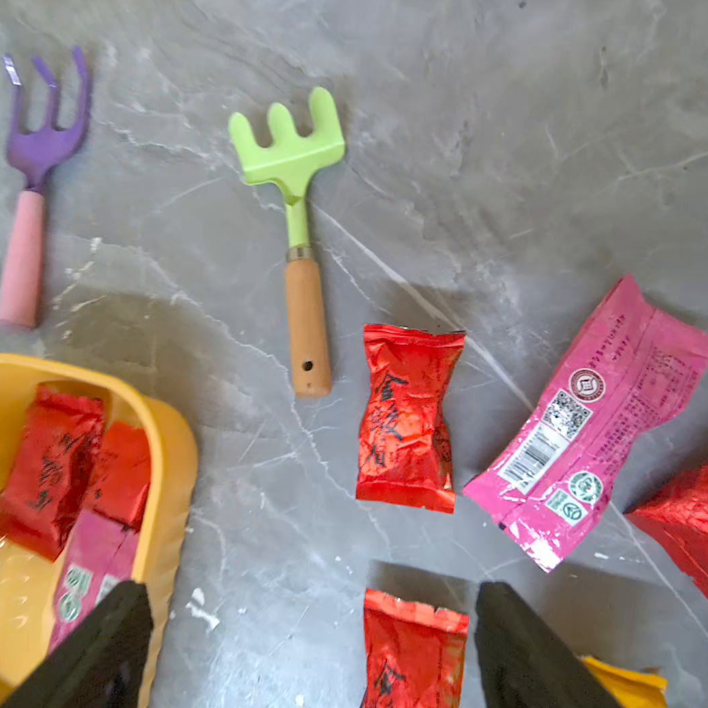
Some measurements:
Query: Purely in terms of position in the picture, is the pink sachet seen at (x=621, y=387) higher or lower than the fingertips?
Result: Higher
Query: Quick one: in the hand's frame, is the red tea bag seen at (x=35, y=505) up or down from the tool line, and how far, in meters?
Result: Down: 0.126 m
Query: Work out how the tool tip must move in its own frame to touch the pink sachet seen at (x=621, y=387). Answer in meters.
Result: Right: 0.149 m, down: 0.024 m, forward: 0.122 m
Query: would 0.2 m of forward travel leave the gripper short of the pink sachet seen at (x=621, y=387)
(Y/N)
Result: N
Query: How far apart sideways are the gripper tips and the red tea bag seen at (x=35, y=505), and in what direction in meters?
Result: Left: 0.170 m
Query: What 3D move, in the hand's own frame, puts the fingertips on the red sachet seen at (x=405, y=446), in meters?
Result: Right: 0.053 m, down: 0.062 m, forward: 0.129 m
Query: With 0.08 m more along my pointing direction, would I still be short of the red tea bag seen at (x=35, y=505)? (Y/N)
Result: Y
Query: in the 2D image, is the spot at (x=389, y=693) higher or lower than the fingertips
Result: Lower
